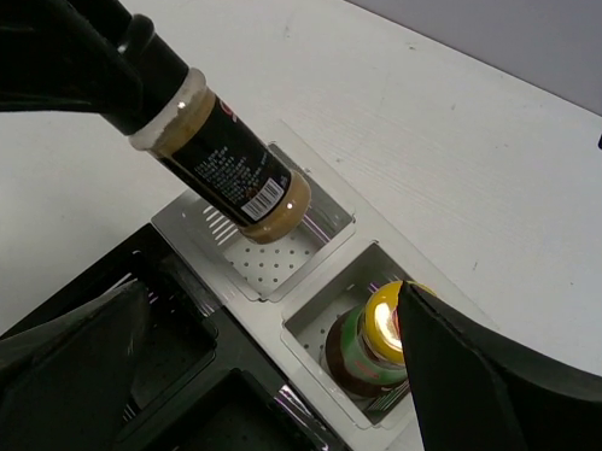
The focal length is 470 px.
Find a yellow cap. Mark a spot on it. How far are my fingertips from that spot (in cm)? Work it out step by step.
Where the fingertips would meet: pixel (272, 294), depth ~ 14.9 cm
Yellow cap: pixel (381, 326), depth ~ 18.1 cm
Ahead = object depth - fingertip depth = 18.1 - 14.9 = 3.2 cm
Right of the fingertips ~ 4.1 cm
Down from the fingertips ~ 1.6 cm
Distance = sqrt(ahead**2 + right**2 + down**2) = sqrt(3.2**2 + 4.1**2 + 1.6**2) = 5.4 cm
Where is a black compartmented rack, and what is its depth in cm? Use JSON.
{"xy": [221, 445], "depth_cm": 34.3}
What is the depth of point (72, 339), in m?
0.098
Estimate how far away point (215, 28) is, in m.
0.502
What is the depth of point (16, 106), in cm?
14.6
